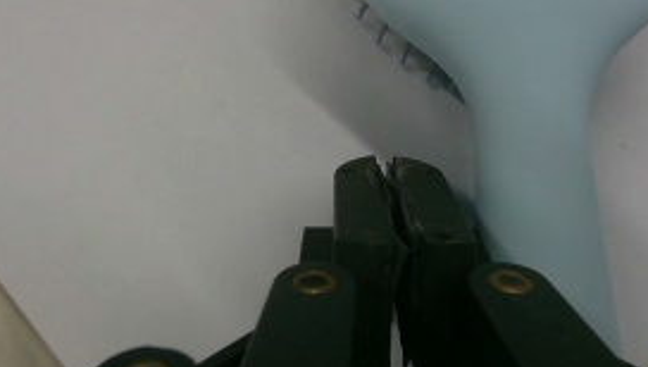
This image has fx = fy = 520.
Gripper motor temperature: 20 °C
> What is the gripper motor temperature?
The gripper motor temperature is 20 °C.
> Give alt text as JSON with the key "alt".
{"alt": "Black gripper fingers beside a light blue hairbrush on a pale surface"}
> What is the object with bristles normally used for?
It is normally used for brushing and detangling hair.
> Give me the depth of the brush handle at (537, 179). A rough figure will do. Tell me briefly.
About 0.09 m.
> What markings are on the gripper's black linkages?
They have round, brass-coloured rings where the pivots are.
